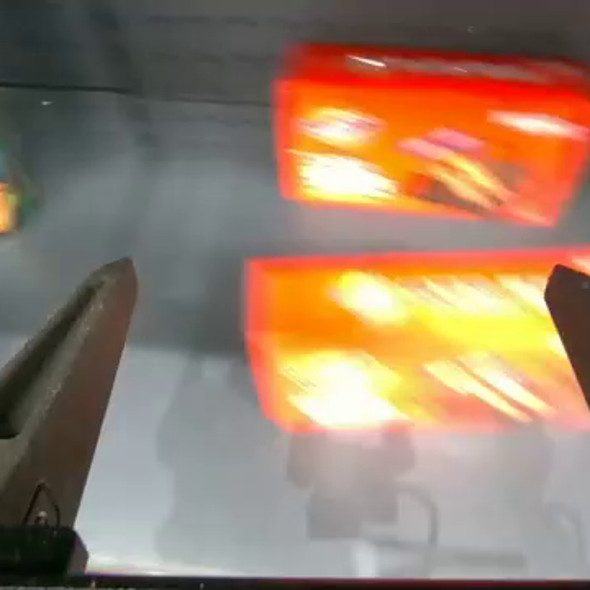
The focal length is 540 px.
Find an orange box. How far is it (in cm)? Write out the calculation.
Position in the image: (425, 131)
Opposite edges: (435, 212), (447, 53)
Apparent span = sqrt((447 - 435)**2 + (212 - 53)**2) = 159 px
True span ~ 11.2 cm
Distance = focal length * true span / apparent span = 540 * 11.2 / 159 = 38.0 cm
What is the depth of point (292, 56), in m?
0.347
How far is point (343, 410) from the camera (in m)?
0.310
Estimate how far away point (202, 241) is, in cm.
40.7
